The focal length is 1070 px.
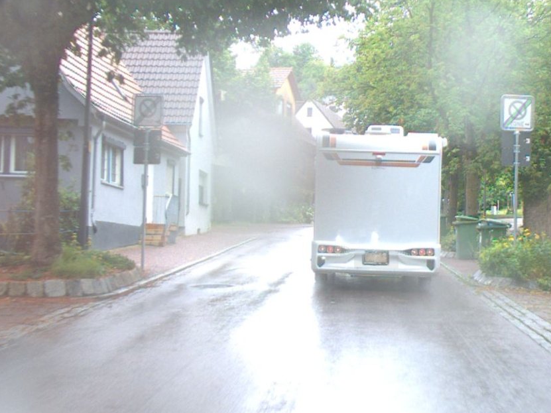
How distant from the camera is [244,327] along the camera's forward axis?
12817 millimetres

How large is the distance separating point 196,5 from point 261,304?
4.51 meters

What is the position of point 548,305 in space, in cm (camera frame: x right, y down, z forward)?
(420, 146, 1617)

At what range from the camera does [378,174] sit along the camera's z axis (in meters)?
18.1

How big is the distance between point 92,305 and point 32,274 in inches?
54.0

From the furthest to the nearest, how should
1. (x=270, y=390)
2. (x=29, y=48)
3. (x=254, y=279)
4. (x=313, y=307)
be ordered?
(x=254, y=279) → (x=29, y=48) → (x=313, y=307) → (x=270, y=390)

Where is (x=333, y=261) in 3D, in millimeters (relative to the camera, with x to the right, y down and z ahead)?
(972, 889, 18078)

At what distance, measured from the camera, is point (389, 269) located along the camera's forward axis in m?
18.0

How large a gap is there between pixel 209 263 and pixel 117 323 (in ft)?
40.6

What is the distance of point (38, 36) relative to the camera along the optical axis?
17.2m

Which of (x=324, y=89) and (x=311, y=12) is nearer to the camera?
(x=311, y=12)

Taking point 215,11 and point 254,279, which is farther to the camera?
point 254,279

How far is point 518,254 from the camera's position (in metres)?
19.6

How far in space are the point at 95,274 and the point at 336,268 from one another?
3.92m

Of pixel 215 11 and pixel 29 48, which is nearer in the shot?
pixel 215 11

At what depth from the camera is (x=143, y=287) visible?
18854 millimetres

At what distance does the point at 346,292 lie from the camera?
18054 mm

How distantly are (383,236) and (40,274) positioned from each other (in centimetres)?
558

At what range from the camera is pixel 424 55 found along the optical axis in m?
32.1

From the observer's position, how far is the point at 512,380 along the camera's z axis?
9174 mm

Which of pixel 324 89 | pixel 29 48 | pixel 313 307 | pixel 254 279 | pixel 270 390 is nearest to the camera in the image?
pixel 270 390

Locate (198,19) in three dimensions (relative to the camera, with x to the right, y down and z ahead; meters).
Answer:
(-1.28, -3.00, 18.22)

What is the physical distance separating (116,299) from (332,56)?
16.5 metres
